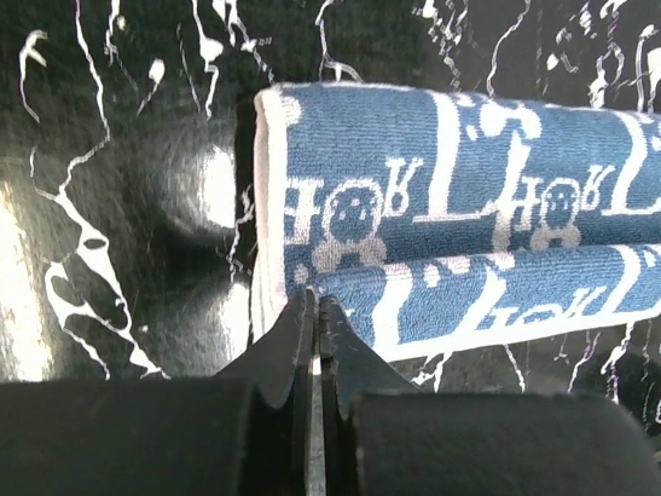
The camera sees the spot at column 453, row 184 at a depth of 19.4 centimetres.
The 3D distance between the spot at column 459, row 384 and the spot at column 61, row 299 comes to 19.5 centimetres.
From the lens, the spot at column 61, row 299 is about 16.7 centimetres away.
The range from the camera to the spot at column 526, row 209 is 21.6 centimetres.
From the viewpoint, the spot at column 459, row 384 is farther than the spot at column 236, row 102 by approximately 7.4 centimetres.
